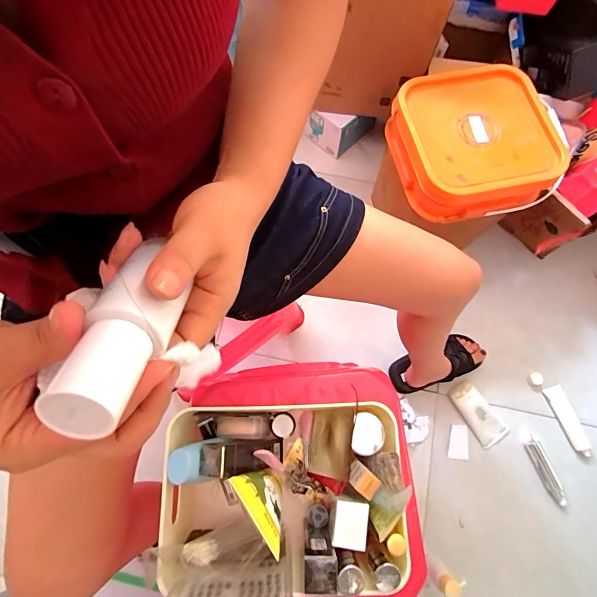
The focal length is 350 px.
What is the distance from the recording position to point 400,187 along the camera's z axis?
808 mm

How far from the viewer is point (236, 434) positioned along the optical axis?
0.398 meters

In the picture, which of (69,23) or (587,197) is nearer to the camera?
(69,23)

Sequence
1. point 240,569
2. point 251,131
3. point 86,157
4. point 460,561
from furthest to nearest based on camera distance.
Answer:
1. point 460,561
2. point 240,569
3. point 251,131
4. point 86,157

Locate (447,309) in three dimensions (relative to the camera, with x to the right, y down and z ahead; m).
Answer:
(0.231, 0.017, 0.546)

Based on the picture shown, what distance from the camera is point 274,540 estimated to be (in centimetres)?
31.6

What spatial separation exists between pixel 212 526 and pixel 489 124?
2.876 ft

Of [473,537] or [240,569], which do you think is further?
[473,537]

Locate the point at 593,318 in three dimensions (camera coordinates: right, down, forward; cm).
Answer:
(83.6, 5.7, 100.3)

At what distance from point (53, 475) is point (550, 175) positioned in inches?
37.62

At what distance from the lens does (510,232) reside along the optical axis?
104.1 centimetres

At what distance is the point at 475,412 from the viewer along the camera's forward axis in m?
0.895

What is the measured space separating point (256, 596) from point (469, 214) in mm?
753

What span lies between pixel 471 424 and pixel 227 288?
35.24 inches

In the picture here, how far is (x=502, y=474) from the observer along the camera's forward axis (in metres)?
0.878

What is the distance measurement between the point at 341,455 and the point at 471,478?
0.699 metres

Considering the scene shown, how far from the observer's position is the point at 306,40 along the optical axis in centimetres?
25.9

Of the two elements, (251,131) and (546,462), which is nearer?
(251,131)

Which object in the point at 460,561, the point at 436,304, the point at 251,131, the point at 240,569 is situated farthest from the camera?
the point at 460,561

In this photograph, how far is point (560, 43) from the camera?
0.767m

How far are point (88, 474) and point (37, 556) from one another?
0.082 m

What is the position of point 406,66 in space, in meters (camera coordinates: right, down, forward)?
(0.265, -0.570, 0.868)

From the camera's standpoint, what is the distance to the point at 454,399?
91.2 cm
